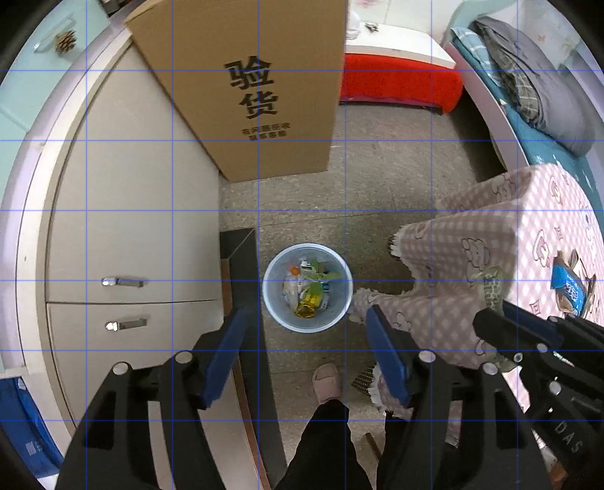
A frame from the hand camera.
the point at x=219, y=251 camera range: 85.8 cm.
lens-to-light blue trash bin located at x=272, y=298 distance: 66.6 cm.
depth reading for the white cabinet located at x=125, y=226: 32.7 cm.
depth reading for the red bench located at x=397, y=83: 78.7 cm.
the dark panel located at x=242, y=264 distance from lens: 89.3 cm.
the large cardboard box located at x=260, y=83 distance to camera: 45.0 cm.
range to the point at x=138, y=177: 36.5 cm.
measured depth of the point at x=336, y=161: 95.6 cm.
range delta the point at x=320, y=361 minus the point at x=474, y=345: 61.2 cm.
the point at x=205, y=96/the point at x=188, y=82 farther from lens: The point at x=205, y=96.
